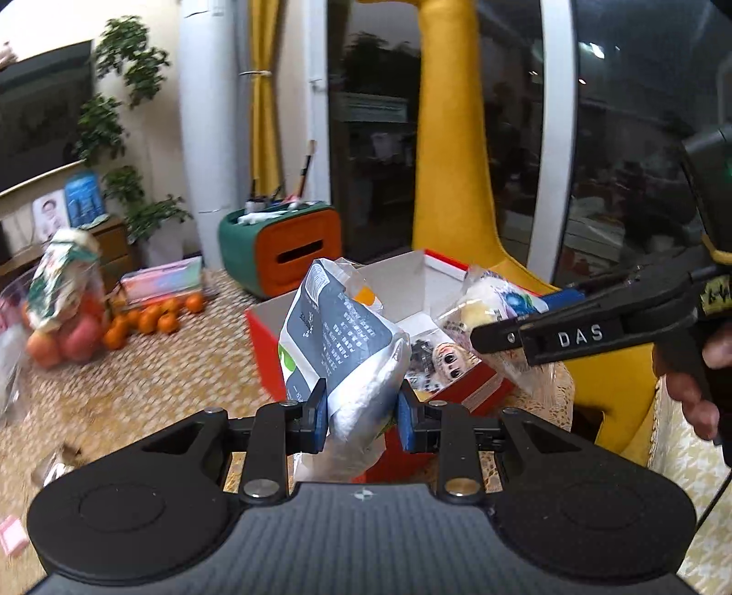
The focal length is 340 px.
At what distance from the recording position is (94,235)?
3.926 feet

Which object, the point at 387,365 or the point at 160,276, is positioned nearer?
the point at 387,365

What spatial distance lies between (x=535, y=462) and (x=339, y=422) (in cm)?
7.6

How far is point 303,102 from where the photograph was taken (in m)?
1.433

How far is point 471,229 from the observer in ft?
2.026

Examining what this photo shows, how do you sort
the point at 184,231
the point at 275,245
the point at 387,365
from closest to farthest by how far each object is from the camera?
the point at 387,365
the point at 275,245
the point at 184,231

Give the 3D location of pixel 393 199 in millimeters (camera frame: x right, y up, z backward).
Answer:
(199, 678, -2145)

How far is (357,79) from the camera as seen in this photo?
5.272 feet

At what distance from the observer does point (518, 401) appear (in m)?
0.367

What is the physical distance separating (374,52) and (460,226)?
1.644 meters

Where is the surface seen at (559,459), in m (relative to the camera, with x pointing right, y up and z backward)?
(0.044, -0.035, -0.062)

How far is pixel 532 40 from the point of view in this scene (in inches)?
33.42

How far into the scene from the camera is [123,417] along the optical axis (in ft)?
1.111

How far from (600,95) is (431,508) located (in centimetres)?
121.9

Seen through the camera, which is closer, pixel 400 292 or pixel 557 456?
pixel 557 456

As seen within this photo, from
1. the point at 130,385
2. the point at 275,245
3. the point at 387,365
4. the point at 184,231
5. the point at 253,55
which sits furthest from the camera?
the point at 184,231

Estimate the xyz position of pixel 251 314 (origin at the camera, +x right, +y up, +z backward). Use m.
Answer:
(-0.118, -0.010, -0.352)

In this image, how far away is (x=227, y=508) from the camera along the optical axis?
2.01 inches

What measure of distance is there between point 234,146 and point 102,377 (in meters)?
1.405

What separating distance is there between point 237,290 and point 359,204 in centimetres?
143.1

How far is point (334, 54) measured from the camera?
4.439 ft

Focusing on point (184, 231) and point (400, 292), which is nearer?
point (400, 292)

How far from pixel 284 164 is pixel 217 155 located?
0.356m
